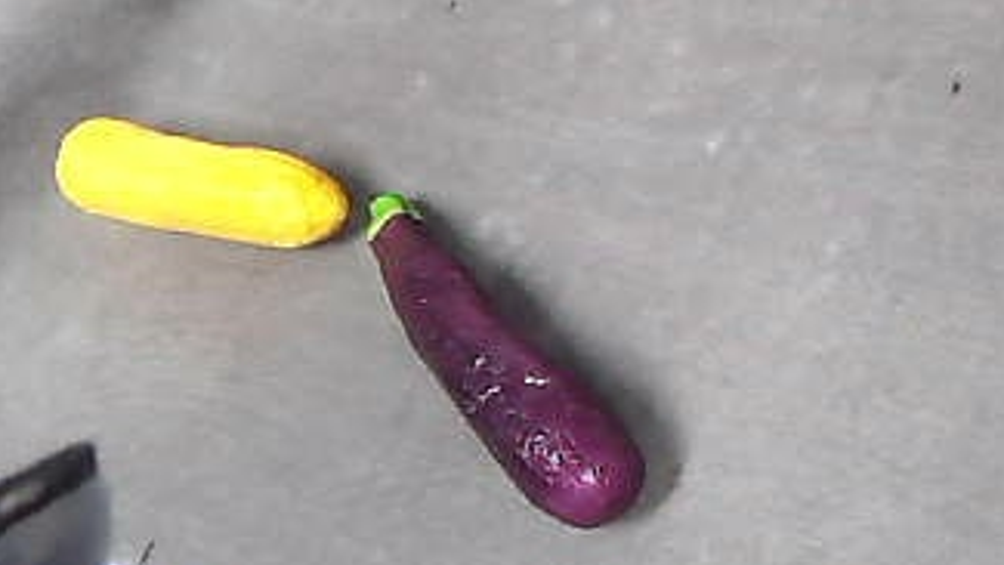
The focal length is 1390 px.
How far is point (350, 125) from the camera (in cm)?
57.1
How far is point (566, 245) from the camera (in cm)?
50.8
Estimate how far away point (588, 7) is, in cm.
56.1
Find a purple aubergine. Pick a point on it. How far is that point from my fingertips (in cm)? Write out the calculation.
Where the fingertips would meet: at (598, 479), depth ≈ 13.4 cm
Purple aubergine: at (529, 409), depth ≈ 43.7 cm
Ahead = object depth - fingertip depth = 43.7 - 13.4 = 30.3 cm
Right of the fingertips ≈ -2.2 cm
Down from the fingertips ≈ 3.6 cm
Straight-line distance = √(ahead² + right² + down²) = √(30.3² + (-2.2)² + 3.6²) = 30.6 cm
